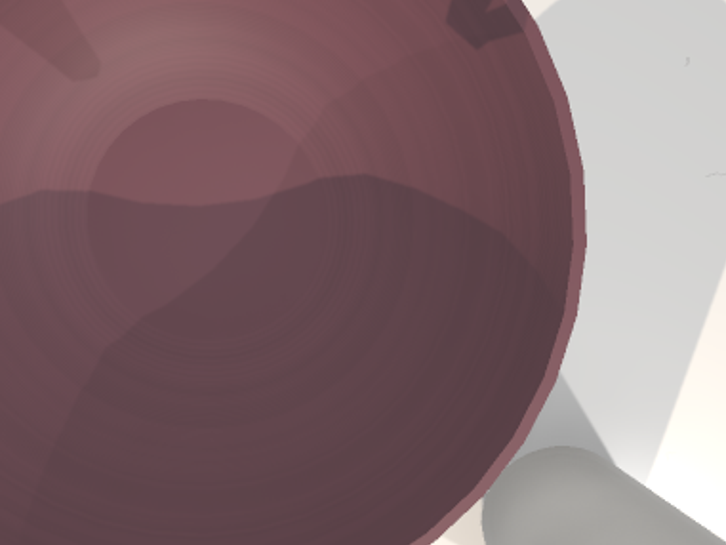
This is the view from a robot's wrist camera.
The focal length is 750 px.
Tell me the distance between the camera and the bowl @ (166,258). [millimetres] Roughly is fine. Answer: 234
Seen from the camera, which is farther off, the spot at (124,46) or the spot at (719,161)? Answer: spot at (719,161)
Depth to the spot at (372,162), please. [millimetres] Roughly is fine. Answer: 228
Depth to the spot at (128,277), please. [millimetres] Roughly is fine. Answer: 234
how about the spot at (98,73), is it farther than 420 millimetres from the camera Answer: No.
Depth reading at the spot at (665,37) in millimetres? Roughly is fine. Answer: 240
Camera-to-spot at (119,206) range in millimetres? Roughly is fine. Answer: 231
